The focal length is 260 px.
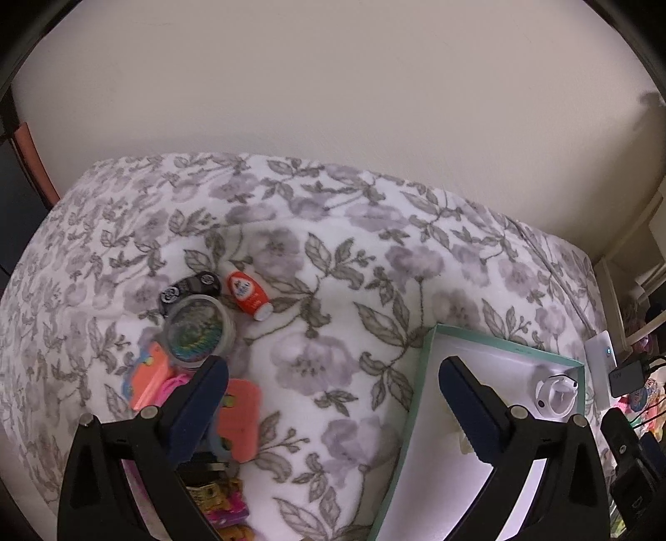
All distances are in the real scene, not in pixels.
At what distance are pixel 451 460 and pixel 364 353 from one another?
0.13 m

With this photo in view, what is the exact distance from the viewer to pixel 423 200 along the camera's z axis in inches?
13.17

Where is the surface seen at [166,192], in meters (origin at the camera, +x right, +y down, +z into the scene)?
(-0.272, -0.155, 0.336)

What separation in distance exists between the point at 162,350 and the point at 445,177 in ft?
1.41

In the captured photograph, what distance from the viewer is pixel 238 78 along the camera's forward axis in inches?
11.16

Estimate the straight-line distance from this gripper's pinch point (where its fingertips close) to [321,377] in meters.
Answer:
0.09

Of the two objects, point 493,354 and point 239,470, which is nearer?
point 239,470

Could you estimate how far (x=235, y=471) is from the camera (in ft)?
0.54

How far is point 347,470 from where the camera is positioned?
0.17 metres

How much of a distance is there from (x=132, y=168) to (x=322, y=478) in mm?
633

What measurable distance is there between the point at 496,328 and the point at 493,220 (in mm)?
185

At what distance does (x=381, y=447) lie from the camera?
0.599 ft

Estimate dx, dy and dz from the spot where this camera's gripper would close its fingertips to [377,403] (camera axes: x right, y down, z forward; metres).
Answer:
(0.040, 0.067, 0.072)

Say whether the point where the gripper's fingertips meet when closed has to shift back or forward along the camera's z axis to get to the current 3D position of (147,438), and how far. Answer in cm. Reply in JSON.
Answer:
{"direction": "back", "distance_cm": 8.0}

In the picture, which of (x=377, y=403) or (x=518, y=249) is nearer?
(x=377, y=403)

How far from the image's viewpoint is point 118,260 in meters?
0.27

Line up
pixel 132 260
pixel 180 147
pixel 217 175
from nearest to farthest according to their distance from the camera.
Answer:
pixel 132 260 → pixel 217 175 → pixel 180 147

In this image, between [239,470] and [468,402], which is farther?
[239,470]

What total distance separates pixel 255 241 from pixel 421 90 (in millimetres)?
297

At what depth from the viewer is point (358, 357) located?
223 millimetres

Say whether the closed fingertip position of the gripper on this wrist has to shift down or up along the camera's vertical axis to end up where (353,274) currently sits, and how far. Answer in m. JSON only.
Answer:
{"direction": "up", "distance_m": 0.047}

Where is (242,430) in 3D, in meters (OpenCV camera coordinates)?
(-0.070, 0.113, 0.168)

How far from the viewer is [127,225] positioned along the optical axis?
11.76 inches

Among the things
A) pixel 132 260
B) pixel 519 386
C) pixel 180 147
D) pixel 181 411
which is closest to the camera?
pixel 181 411

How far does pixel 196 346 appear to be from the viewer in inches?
7.57

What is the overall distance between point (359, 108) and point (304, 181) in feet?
0.45

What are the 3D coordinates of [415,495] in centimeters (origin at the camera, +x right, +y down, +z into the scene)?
(7.1, 17.9, 15.5)
